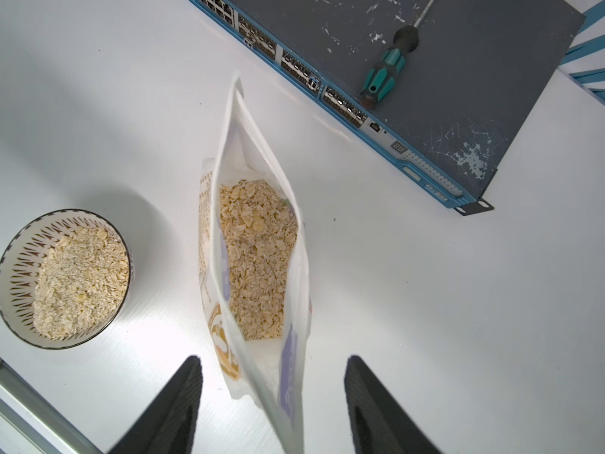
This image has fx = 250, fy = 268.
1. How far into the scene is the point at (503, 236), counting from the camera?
Depth: 35.7 cm.
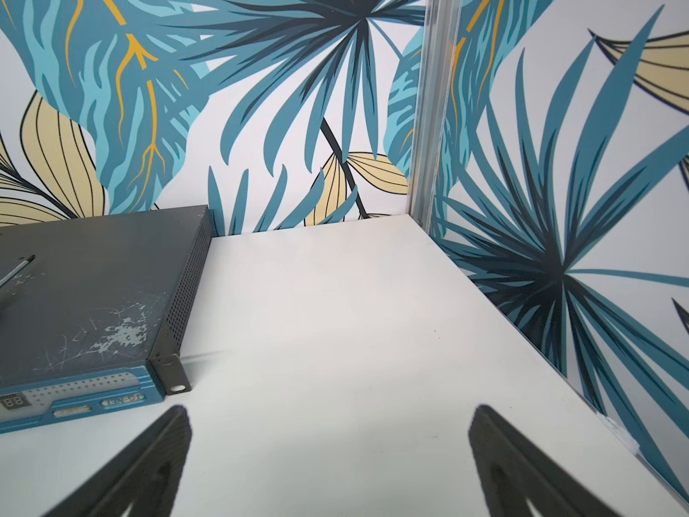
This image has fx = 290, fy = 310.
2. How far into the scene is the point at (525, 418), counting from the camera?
Depth: 22.7 cm.
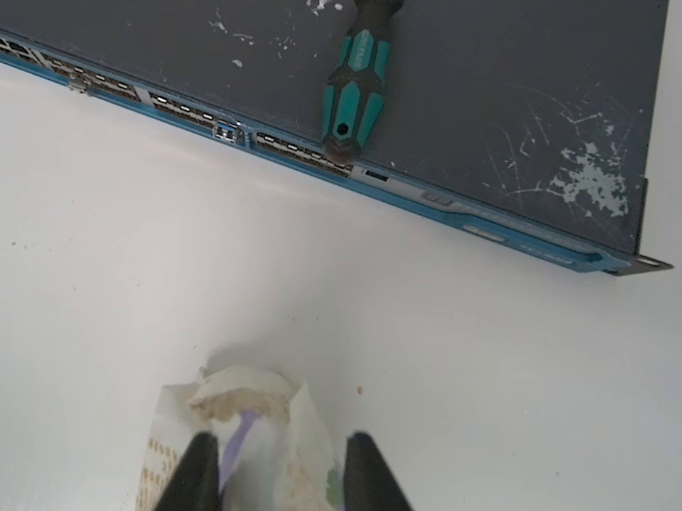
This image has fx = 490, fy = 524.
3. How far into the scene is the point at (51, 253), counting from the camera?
Depth: 27.1 cm.
